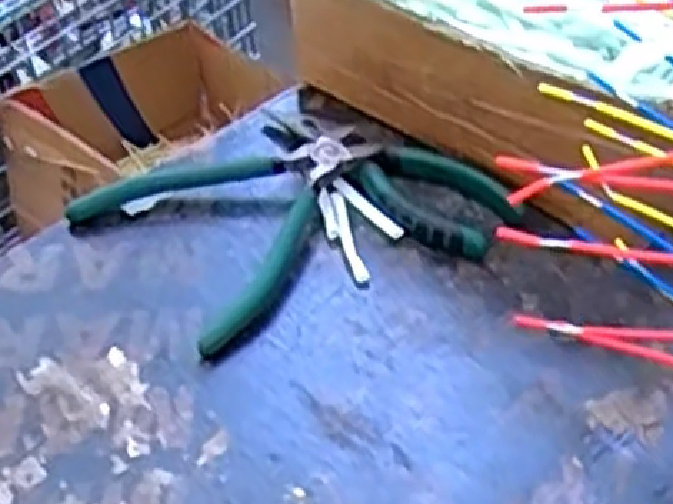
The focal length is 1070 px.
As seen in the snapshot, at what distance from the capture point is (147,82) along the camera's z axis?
3.865 feet

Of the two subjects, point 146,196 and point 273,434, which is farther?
point 146,196

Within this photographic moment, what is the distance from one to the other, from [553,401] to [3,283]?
25.3 cm

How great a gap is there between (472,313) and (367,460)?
0.094m

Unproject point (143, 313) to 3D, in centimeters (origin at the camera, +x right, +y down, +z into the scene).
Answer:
(-8.6, 2.7, 49.0)

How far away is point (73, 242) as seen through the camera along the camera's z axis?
0.529 metres

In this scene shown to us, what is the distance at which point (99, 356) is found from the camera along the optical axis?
47.2 cm

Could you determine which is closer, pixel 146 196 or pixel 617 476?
pixel 617 476

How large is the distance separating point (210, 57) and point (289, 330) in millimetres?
768

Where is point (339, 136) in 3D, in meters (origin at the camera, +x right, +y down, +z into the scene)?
(0.002, -0.059, 0.551)

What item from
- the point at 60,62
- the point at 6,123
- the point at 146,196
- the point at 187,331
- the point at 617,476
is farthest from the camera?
the point at 60,62

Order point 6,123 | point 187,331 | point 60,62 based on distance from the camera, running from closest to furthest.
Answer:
point 187,331, point 6,123, point 60,62

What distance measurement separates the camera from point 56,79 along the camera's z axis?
111.9 cm

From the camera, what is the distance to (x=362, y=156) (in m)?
0.543

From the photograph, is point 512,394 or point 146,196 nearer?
point 512,394

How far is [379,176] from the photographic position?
539mm

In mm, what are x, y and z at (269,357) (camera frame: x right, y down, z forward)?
(-29, 45, 470)

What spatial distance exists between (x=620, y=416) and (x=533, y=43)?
187 mm

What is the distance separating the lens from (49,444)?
440 millimetres

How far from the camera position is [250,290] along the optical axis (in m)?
0.490

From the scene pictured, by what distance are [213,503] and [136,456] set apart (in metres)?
0.039

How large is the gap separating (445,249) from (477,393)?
8.3 cm

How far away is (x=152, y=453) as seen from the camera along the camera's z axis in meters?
0.435
